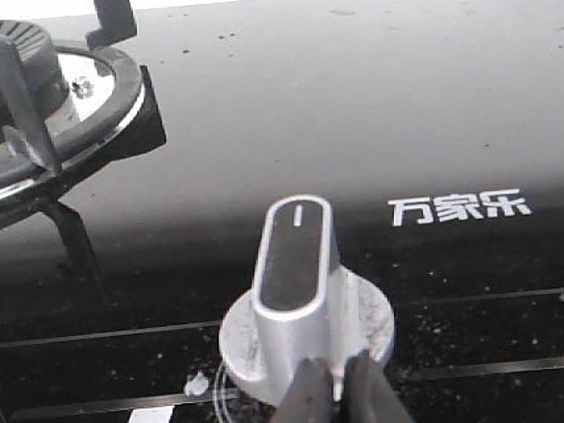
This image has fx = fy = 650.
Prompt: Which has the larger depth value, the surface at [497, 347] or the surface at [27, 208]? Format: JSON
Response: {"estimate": "surface at [27, 208]"}

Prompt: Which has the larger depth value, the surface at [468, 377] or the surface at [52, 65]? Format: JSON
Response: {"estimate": "surface at [52, 65]"}

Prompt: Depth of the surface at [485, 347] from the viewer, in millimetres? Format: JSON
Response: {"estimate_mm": 166}

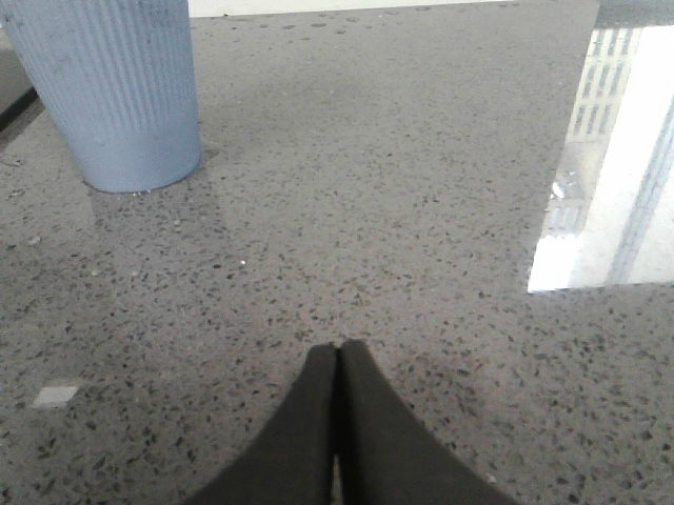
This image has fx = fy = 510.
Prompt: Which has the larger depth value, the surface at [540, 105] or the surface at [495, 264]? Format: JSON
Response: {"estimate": "surface at [540, 105]"}

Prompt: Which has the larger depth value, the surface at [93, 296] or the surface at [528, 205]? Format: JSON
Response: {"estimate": "surface at [528, 205]"}

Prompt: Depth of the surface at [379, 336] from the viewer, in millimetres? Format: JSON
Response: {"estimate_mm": 170}

